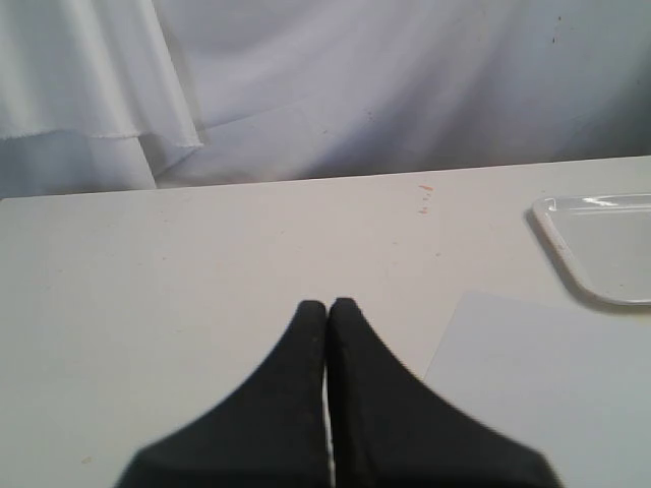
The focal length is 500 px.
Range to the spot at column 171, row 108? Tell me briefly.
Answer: Somewhere near 0.784 metres.
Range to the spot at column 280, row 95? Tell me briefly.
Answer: Somewhere near 0.791 metres.
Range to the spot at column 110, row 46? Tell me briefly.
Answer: Somewhere near 0.730 metres.
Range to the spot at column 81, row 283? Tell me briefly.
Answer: Somewhere near 0.519 metres.
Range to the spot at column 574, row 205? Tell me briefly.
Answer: Somewhere near 0.567 metres.
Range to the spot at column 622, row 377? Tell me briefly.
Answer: Somewhere near 0.352 metres.
